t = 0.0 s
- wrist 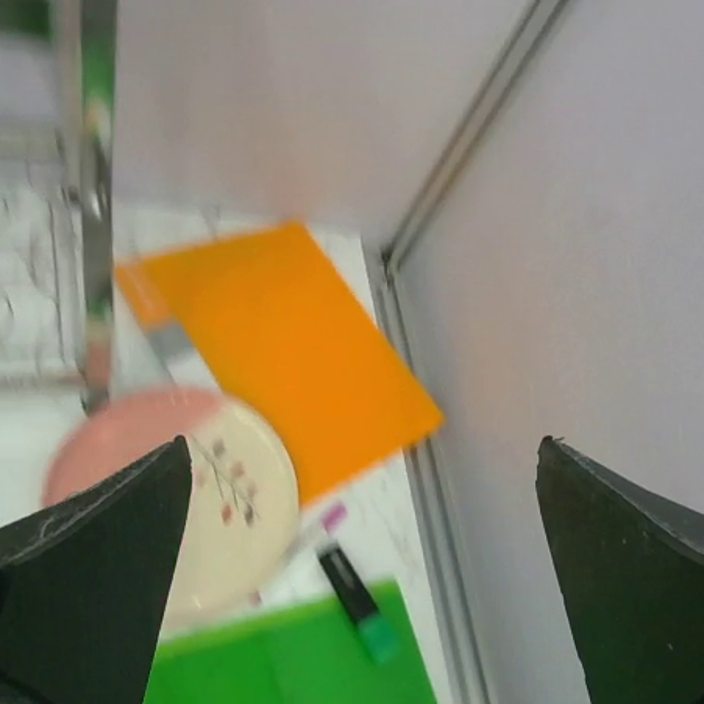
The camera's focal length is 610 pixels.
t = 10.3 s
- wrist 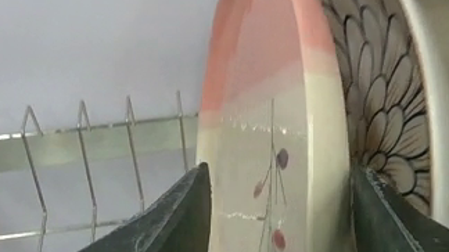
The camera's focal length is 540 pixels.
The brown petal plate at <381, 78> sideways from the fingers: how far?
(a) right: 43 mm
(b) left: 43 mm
a
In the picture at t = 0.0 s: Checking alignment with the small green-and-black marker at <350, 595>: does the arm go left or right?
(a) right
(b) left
b
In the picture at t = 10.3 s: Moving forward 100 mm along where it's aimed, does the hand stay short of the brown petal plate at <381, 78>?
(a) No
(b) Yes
a
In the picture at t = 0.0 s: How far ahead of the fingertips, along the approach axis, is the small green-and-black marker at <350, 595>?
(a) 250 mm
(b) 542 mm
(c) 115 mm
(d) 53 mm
c
